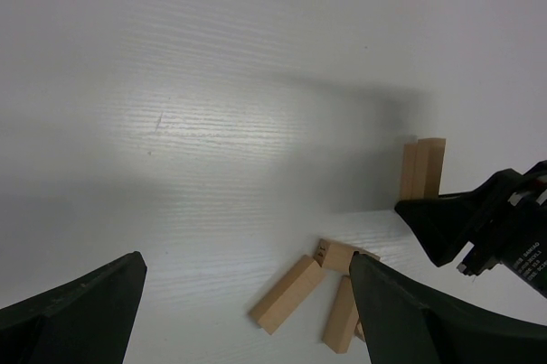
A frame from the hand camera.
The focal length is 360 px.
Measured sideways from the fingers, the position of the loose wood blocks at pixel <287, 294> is 3 cm right.
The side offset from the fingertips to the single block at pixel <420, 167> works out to 16 cm right.
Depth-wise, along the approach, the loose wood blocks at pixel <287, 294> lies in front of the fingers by 7 cm.
